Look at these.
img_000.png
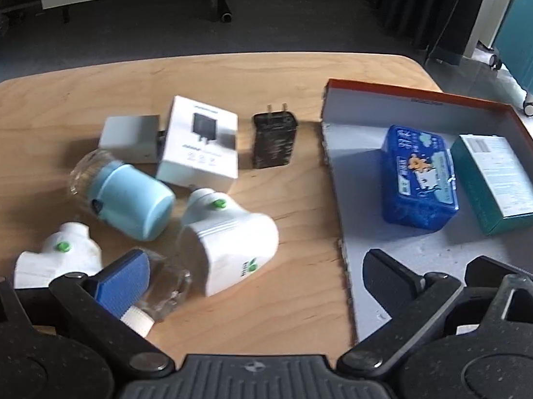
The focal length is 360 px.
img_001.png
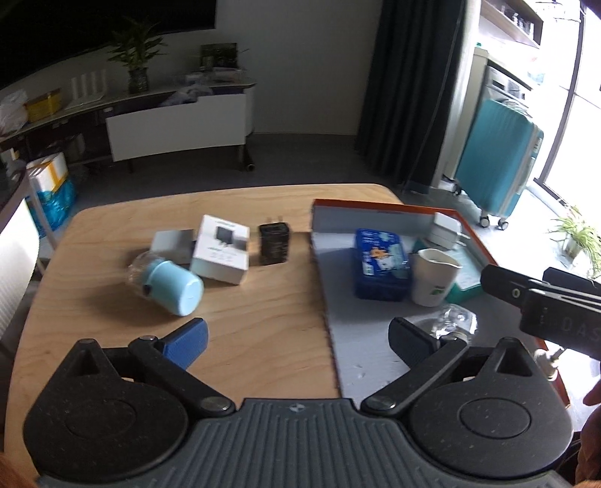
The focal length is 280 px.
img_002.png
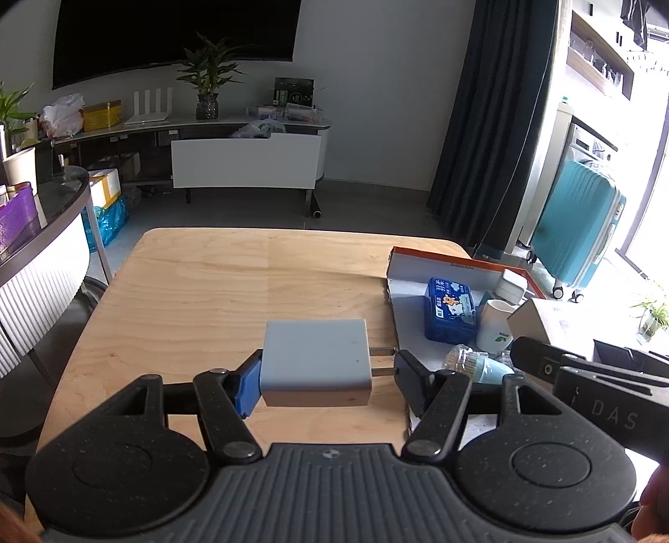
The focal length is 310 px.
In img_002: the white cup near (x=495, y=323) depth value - 12.4 inches.
